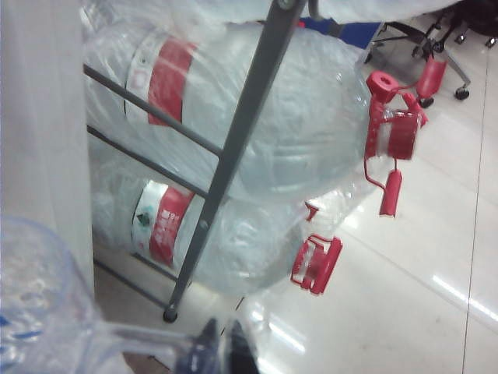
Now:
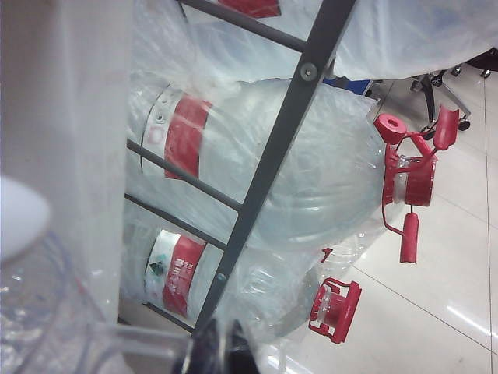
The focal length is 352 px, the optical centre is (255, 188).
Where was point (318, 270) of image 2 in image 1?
[303, 228]
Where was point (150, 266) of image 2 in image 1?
[137, 217]
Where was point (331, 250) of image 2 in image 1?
[316, 209]
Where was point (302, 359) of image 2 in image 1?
[284, 312]
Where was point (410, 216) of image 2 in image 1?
[394, 172]
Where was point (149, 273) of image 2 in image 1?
[136, 223]
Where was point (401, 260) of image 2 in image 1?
[381, 213]
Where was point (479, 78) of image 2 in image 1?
[484, 47]
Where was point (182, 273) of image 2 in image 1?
[168, 225]
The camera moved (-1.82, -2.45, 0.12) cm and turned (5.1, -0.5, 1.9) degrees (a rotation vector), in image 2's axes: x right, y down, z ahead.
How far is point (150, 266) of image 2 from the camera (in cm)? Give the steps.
Same point in image 1: (137, 217)
Lens distortion: small
Corrected for the turn = (137, 217) rotated by (-5.1, 0.5, -1.9) degrees = (141, 253)
Shift in y = 253 - 266 = -13 px
Pixels from centre = 253 - 188 = 65 px
Depth = (focal length * move down - pixels from centre * move ahead) / shift = (352 * (-2.45) - 65 * 0.12) / (-13) = (-862.4 - 7.8) / (-13) = -870.2 / (-13) = 66.9 cm
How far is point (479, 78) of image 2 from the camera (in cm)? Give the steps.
Same point in image 1: (484, 47)
Lens distortion: small
Corrected for the turn = (484, 47) rotated by (-5.1, 0.5, -1.9) degrees = (477, 74)
Shift in y = 74 - 78 = -4 px, too small to triangulate
Estimated depth: about 255.3 cm
